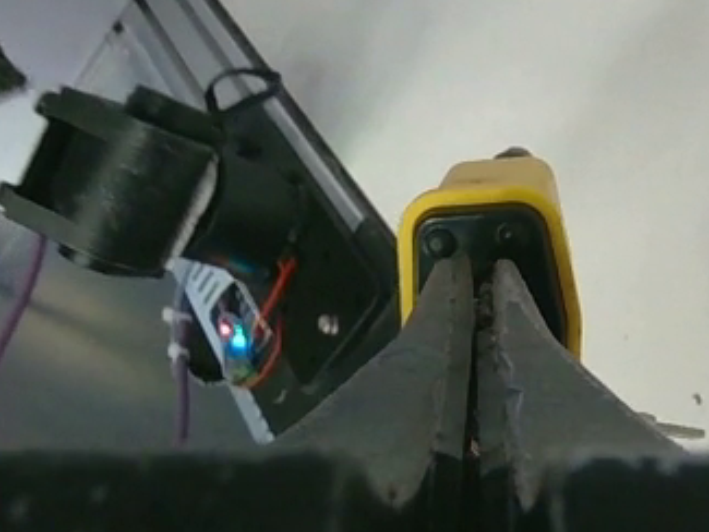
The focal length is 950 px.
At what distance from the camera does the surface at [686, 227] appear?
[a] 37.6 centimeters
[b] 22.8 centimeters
[a] 37.6 centimeters

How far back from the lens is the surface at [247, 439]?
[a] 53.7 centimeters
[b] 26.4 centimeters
[a] 53.7 centimeters

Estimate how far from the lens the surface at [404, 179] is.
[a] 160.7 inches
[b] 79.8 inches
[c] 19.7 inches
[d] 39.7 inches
[c] 19.7 inches

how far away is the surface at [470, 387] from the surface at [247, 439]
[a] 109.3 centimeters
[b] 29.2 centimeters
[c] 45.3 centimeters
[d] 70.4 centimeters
[c] 45.3 centimeters

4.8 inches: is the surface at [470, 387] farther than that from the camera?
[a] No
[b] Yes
[a] No

